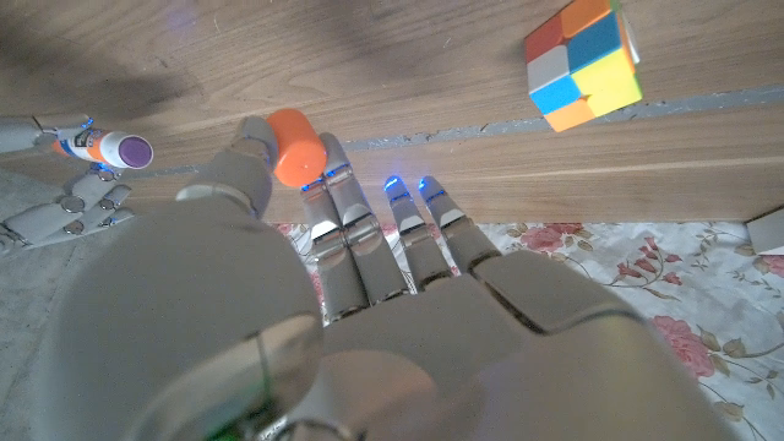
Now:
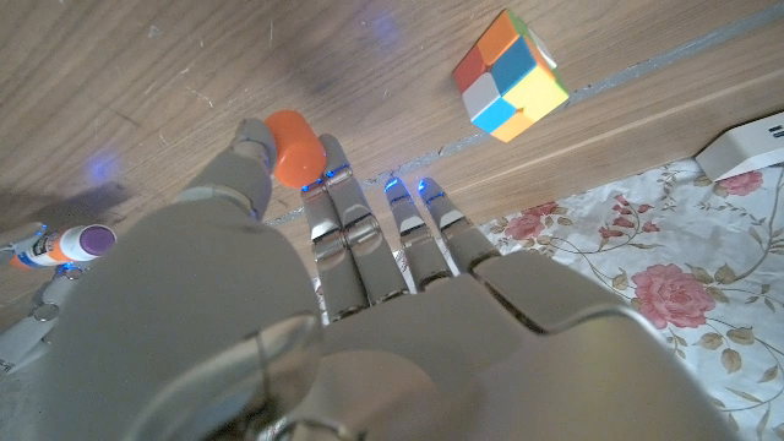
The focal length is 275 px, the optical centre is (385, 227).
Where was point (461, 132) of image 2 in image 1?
[511, 113]
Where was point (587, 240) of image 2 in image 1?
[602, 271]
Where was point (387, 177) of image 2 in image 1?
[422, 140]
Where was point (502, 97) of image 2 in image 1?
[571, 75]
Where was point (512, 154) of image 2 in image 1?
[555, 156]
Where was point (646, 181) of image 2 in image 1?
[684, 232]
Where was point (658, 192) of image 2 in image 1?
[693, 247]
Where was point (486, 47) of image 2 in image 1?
[570, 17]
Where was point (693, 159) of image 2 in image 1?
[744, 225]
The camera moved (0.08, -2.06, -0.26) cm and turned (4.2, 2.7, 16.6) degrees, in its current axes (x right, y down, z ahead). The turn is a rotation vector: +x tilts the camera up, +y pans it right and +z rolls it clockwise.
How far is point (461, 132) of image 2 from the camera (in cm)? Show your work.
Same point in image 1: (511, 113)
Lens distortion: small, but non-square pixels can throw off triangulation
Estimated depth ≈ 27.5 cm
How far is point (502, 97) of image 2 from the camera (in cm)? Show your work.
Same point in image 1: (571, 75)
Lens distortion: small, but non-square pixels can throw off triangulation
Estimated depth ≈ 17.5 cm
